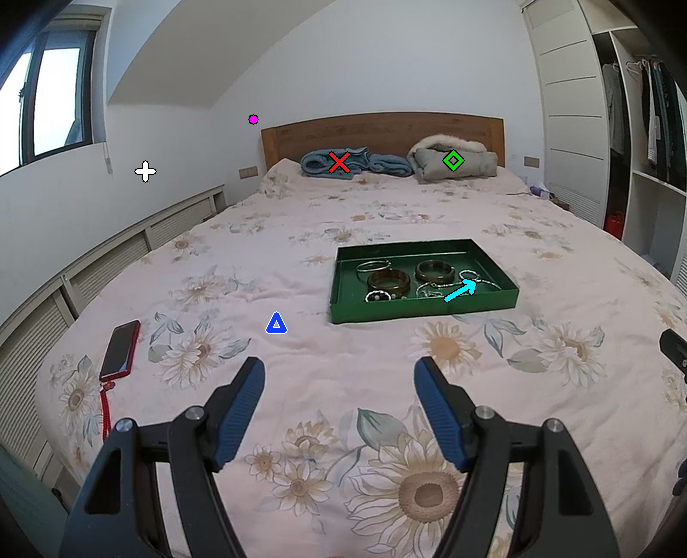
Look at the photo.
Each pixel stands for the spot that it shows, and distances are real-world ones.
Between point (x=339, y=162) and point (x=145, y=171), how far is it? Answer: about 47.2in
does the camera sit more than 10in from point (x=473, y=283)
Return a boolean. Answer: true
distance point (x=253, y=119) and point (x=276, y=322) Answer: about 78.2in
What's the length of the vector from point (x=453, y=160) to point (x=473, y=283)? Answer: about 46.0in
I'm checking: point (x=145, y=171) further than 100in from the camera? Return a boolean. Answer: false
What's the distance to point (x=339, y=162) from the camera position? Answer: about 58.0in
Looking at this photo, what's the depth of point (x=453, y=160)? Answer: about 49.9in
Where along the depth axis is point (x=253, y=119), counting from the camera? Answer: about 66.7in
